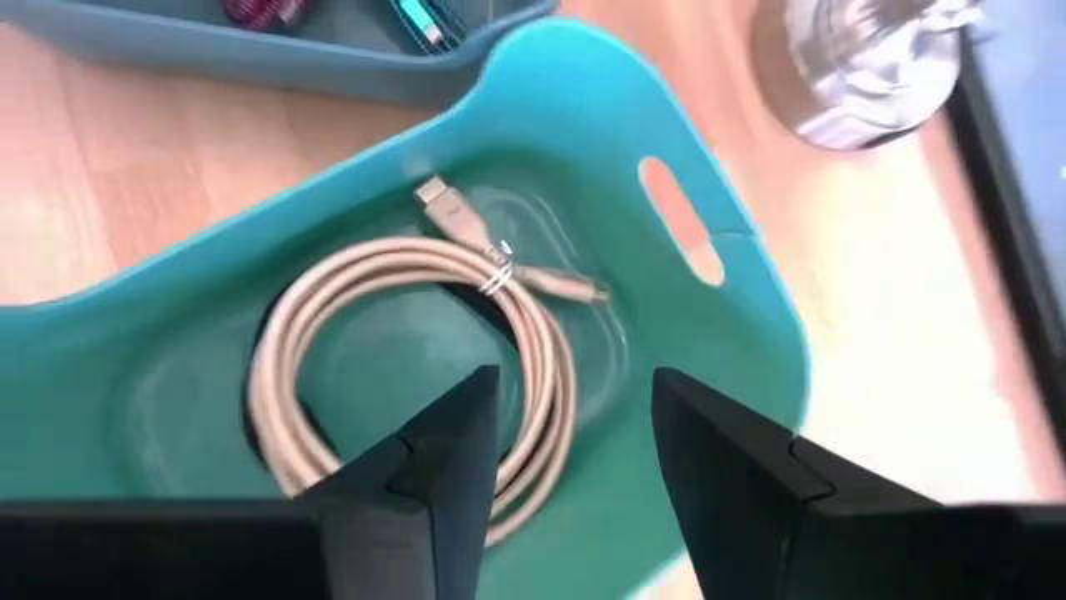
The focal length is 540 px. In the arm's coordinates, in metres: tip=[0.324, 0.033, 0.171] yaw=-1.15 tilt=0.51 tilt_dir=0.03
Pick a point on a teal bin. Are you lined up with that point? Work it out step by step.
Teal bin: at (124, 355)
Spot straight below the gripper: (478, 368)
Offset right in the image ≈ -0.154 m
Offset up in the image ≈ 0.005 m
Image right, in the arm's axes = (cos(yaw), sin(yaw)) = (cos(-1.15), sin(-1.15)) = (0.408, -0.913)
Image up, in the arm's axes = (-sin(yaw), cos(yaw)) = (0.913, 0.408)
Move = offset right × image right + offset up × image up = -0.154 × (0.408, -0.913) + 0.005 × (0.913, 0.408) = (-0.058, 0.143) m
Goal = tip + move = (0.324, 0.033) + (-0.058, 0.143) = (0.266, 0.176) m
Distance to move = √((-0.058)² + 0.143²) = 0.154 m
Lined up (within 0.02 m)? 0.154 ≥ 0.02, so no
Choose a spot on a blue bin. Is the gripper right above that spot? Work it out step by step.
Blue bin: at (350, 52)
Spot straight below the gripper: (478, 368)
Offset right in the image ≈ -0.063 m
Offset up in the image ≈ 0.126 m
Image right, in the arm's axes = (cos(yaw), sin(yaw)) = (cos(-1.15), sin(-1.15)) = (0.408, -0.913)
Image up, in the arm's axes = (-sin(yaw), cos(yaw)) = (0.913, 0.408)
Move = offset right × image right + offset up × image up = -0.063 × (0.408, -0.913) + 0.126 × (0.913, 0.408) = (0.089, 0.109) m
Goal = tip + move = (0.324, 0.033) + (0.089, 0.109) = (0.413, 0.142) m
Distance to move = √(0.089² + 0.109²) = 0.141 m
Lined up (within 0.02 m)? 0.141 ≥ 0.02, so no
